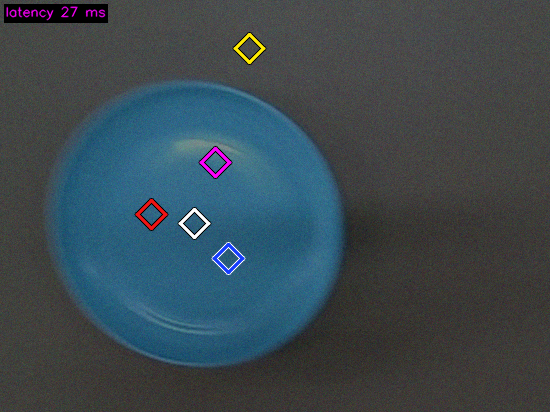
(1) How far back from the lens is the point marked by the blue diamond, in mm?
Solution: 448 mm
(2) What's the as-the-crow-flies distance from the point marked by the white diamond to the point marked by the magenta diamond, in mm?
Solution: 46 mm
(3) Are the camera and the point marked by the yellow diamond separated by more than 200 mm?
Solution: yes
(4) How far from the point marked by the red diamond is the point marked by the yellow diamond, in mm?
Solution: 132 mm
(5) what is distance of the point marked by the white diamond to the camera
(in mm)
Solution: 447 mm
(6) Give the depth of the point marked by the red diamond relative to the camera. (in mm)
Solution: 447 mm
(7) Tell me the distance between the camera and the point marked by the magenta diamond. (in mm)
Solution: 439 mm
